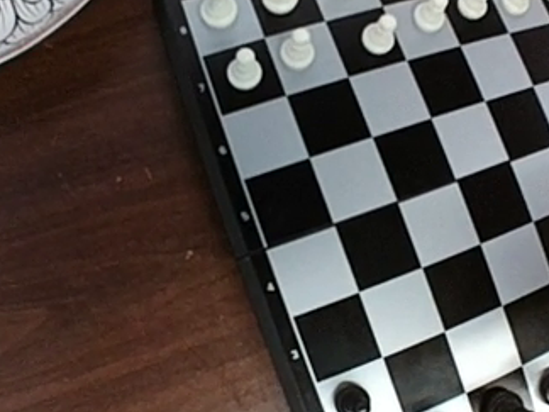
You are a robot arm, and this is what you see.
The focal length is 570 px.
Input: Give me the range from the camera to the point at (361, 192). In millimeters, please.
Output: 258 mm, roughly.
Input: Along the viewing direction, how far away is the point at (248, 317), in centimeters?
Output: Its depth is about 26.2 cm.
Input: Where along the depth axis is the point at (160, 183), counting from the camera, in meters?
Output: The point at (160, 183) sits about 0.270 m away.
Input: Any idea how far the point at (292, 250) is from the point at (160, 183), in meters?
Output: approx 0.071 m
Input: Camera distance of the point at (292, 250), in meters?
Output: 0.253 m from the camera.
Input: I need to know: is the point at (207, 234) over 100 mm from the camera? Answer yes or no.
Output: yes
